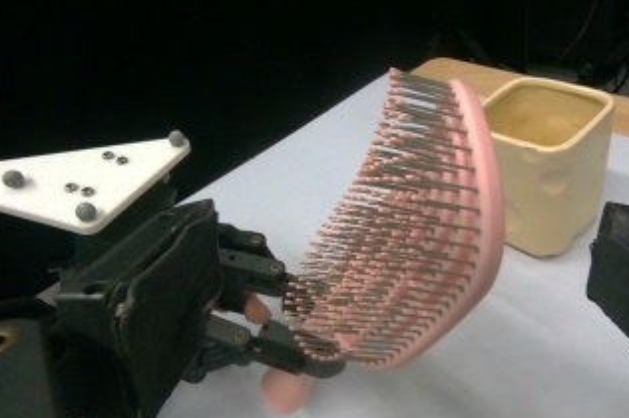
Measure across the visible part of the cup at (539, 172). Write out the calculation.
Physical span ≈ 13.0 cm
Opposite edges: (528, 252), (553, 81)
Span in the image = sqrt((553 - 528)^2 + (252 - 81)^2) = 173 px
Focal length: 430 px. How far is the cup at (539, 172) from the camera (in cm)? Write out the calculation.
Depth = focal length * physical span / span in the image = 430 * 13.0 / 173 = 32.3 cm
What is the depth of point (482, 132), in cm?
11.4
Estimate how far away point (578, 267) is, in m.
0.323
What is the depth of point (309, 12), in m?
1.206
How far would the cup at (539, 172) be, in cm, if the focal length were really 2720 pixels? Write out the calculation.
Depth = focal length * physical span / span in the image = 2720 * 13.0 / 173 = 204.4 cm
